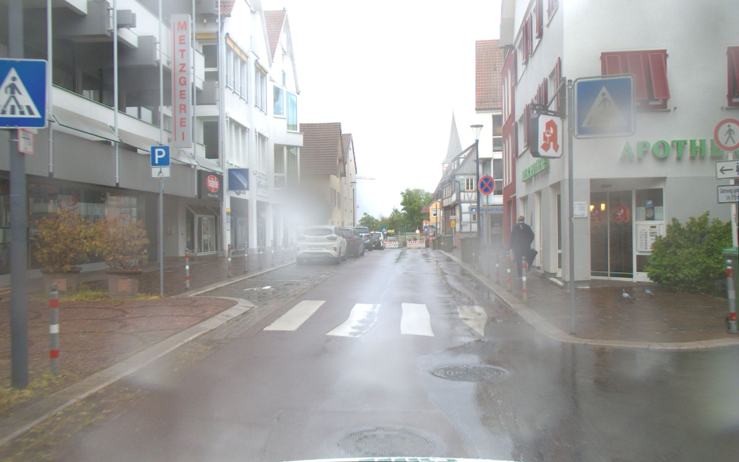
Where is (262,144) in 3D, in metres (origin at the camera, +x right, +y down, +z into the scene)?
(-6.69, -4.67, 36.72)

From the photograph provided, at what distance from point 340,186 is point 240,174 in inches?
1330

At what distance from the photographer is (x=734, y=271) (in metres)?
7.99

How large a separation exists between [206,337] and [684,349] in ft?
20.8

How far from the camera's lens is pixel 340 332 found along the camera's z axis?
9.11 m

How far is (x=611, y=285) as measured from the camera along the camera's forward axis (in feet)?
46.5

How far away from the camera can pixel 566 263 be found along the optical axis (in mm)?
14530

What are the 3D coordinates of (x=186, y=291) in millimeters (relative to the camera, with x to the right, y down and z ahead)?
(-4307, 1403, 14180)

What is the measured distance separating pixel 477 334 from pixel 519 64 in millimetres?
3749

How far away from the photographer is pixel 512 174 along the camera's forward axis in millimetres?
26496

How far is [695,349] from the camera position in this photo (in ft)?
25.6

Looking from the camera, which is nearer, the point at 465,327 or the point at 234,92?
the point at 465,327

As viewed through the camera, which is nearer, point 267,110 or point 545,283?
point 545,283

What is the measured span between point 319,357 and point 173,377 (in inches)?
67.8

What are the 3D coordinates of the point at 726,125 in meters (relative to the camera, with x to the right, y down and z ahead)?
(6.44, -1.78, 11.41)

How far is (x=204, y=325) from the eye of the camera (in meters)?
9.39

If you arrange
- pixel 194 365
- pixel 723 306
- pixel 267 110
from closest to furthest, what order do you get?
pixel 194 365
pixel 723 306
pixel 267 110

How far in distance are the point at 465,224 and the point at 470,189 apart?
10.3ft

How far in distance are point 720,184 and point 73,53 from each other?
35.5 ft

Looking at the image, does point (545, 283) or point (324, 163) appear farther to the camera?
point (324, 163)

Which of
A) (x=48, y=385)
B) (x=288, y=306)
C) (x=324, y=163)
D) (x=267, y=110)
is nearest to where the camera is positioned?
(x=48, y=385)

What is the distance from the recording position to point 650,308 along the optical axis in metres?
10.9

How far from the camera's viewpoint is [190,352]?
762 centimetres
